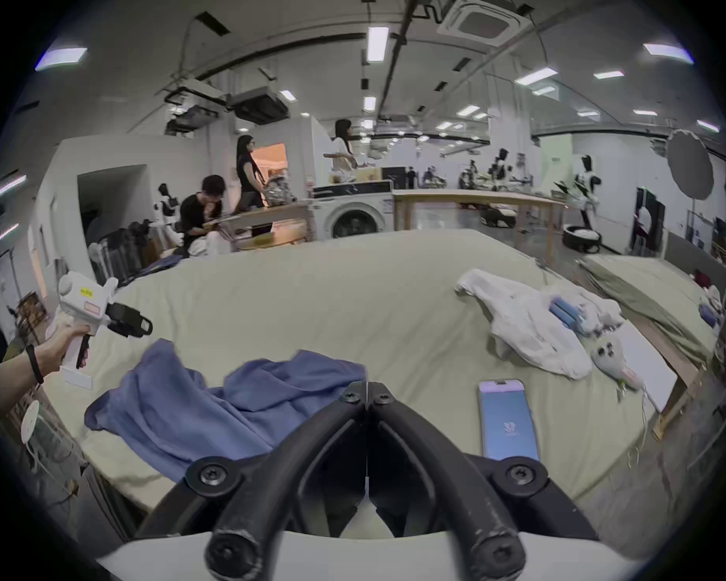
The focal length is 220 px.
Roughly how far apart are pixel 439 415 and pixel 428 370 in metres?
0.079

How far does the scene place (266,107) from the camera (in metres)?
3.977

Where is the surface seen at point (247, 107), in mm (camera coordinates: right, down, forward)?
(-2836, -4402, 3696)

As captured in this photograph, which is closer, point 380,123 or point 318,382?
point 318,382

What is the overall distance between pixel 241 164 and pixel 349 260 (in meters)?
2.169

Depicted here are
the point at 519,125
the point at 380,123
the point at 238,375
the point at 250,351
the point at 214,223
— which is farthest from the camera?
the point at 380,123

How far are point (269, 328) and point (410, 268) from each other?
434mm

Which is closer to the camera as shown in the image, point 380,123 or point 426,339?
point 426,339

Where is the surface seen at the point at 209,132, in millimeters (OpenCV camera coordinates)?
(-4398, -4470, 4277)

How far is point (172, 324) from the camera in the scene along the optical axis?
1.553 feet

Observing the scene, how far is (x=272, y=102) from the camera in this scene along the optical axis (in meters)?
3.953

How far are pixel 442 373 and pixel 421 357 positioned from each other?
0.048 m

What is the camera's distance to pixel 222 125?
4.270 meters

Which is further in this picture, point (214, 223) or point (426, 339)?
point (214, 223)

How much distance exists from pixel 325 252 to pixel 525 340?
76.9 cm

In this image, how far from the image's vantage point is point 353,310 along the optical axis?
49.0 centimetres

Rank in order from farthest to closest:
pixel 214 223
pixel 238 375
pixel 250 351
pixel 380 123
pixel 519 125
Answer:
pixel 380 123 > pixel 519 125 > pixel 214 223 > pixel 250 351 > pixel 238 375

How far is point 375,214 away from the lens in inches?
62.03

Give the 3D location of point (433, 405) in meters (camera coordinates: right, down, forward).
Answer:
(0.094, 0.154, 0.264)

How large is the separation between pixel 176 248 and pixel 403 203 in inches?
152.78

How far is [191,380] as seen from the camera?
302mm

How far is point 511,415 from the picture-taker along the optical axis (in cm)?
21.5

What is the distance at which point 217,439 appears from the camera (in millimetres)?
217
